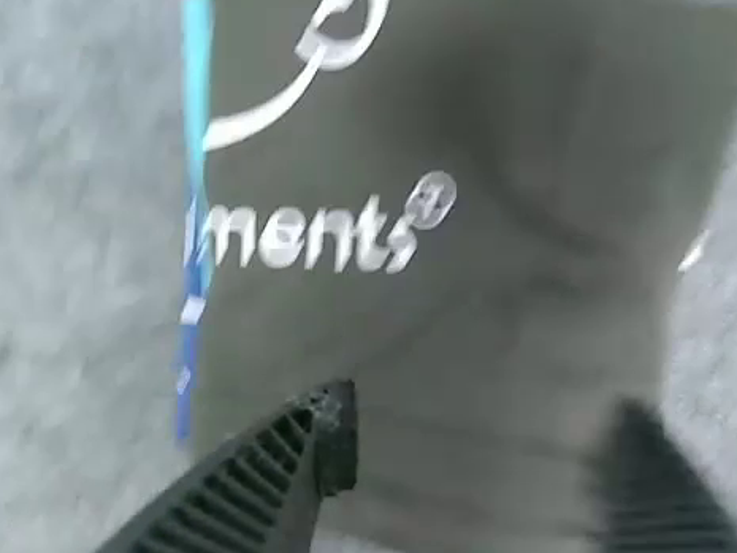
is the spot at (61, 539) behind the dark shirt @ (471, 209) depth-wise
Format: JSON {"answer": true}
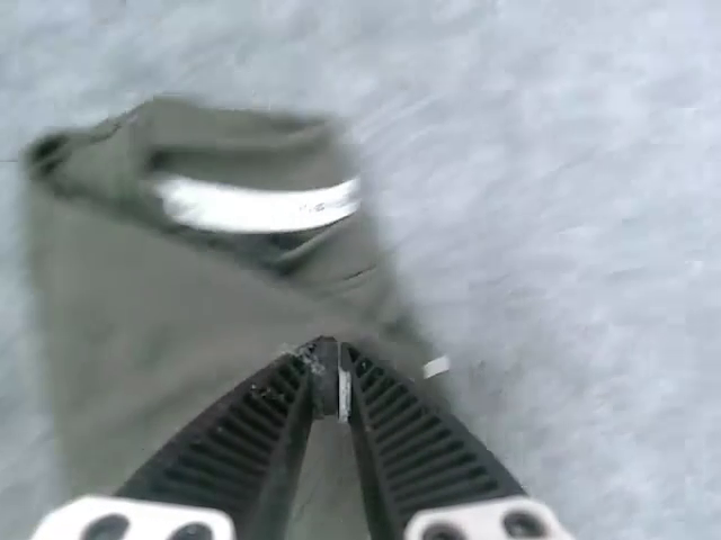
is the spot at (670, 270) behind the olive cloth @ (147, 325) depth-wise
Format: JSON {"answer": true}
